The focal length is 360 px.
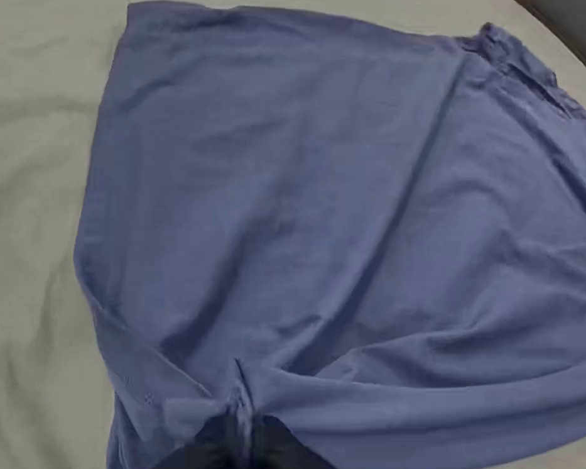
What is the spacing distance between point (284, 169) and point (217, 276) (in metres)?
0.084

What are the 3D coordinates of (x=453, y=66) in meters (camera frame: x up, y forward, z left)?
(0.176, 0.330, -0.170)

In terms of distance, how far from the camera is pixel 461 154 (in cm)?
27.0

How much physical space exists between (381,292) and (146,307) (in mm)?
129

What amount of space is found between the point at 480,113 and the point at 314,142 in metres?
0.184

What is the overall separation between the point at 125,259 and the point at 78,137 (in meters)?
0.106

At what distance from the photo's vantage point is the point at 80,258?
0.170 metres

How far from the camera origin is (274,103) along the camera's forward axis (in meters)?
0.247

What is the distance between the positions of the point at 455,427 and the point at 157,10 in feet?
1.357

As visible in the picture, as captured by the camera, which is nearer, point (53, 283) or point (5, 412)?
point (5, 412)

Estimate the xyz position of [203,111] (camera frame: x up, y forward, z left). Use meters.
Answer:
(0.085, 0.231, 0.059)

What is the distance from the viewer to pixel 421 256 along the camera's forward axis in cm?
21.7

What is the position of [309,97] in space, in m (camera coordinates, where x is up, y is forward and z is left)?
(0.104, 0.260, -0.015)

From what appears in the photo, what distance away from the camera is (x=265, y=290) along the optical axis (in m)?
0.183

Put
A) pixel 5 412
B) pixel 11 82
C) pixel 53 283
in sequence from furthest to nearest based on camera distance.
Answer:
pixel 11 82, pixel 53 283, pixel 5 412

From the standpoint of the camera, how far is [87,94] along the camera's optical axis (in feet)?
0.768

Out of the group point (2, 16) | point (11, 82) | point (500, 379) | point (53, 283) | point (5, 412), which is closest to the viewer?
point (5, 412)

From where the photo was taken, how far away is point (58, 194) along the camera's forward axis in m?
0.184

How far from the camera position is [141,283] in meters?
0.167

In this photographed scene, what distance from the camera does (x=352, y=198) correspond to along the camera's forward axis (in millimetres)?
223

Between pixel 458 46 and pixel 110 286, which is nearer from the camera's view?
pixel 110 286

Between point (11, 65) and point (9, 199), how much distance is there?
178 mm
